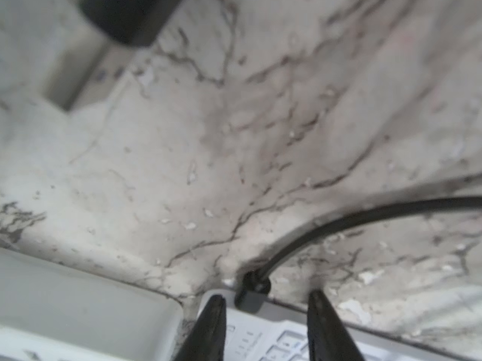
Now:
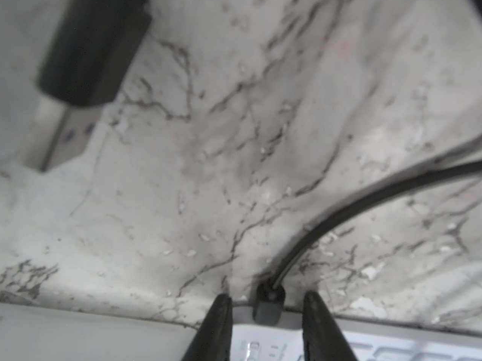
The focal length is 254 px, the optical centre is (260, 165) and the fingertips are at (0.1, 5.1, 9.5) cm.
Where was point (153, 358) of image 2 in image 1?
[131, 323]
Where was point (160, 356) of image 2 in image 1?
[137, 323]
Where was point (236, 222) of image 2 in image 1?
[245, 203]
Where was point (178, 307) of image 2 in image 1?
[164, 278]
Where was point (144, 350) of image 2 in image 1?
[124, 314]
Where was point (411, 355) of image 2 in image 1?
out of view
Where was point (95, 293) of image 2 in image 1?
[80, 249]
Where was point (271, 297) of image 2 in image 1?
[258, 288]
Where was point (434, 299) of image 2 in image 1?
[421, 313]
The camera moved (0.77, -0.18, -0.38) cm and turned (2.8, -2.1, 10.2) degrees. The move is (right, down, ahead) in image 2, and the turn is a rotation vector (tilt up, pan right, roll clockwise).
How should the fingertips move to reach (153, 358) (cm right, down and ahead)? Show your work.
In image 1: (131, 323)
Lens distortion: small, but non-square pixels can throw off triangulation
Depth ≈ 10.4 cm
Right of the camera ≈ -4.4 cm
Down from the camera ≈ 7.4 cm
From the fingertips = (right, down, depth) - fingertips = (-4.4, 7.4, 10.4) - (0.1, 5.1, 9.5) = (-4.5, 2.3, 0.9) cm
Between the fingers? no
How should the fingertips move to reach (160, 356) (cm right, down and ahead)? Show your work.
In image 1: (137, 323)
Lens distortion: small, but non-square pixels can throw off triangulation
Depth ≈ 10.5 cm
Right of the camera ≈ -4.2 cm
Down from the camera ≈ 7.4 cm
From the fingertips = (right, down, depth) - fingertips = (-4.2, 7.4, 10.5) - (0.1, 5.1, 9.5) = (-4.3, 2.3, 1.0) cm
Between the fingers? no
